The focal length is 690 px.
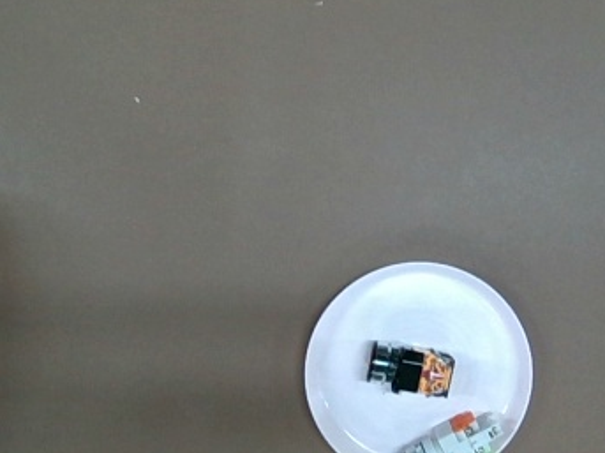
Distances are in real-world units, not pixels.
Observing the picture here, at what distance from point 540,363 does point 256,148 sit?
0.295 m

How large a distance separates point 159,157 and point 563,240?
33.9cm

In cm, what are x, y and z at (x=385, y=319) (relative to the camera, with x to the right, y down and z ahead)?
(6.9, 7.7, 55.6)

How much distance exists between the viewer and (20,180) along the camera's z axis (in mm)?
594

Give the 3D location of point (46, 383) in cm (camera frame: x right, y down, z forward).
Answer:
(-21.6, 13.4, 58.9)

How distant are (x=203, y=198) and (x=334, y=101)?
13.3 cm

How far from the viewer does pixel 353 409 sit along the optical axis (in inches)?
21.99

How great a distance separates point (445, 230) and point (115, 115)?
287 mm

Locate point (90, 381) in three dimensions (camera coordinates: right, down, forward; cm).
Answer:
(-17.8, 13.2, 58.5)

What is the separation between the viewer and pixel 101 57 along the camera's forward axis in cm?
58.8

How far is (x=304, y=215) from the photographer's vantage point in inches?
22.37

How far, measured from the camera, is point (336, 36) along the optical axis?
0.567 metres

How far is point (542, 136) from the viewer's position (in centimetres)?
54.8

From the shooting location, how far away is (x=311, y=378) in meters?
0.551

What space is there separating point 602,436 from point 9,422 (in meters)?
0.503

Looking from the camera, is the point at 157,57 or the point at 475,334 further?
the point at 157,57

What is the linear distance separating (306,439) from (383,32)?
34.2cm

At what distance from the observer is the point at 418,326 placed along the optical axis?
553 mm

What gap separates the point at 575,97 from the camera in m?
0.546

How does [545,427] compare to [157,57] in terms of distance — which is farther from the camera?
[157,57]

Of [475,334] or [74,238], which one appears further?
[74,238]
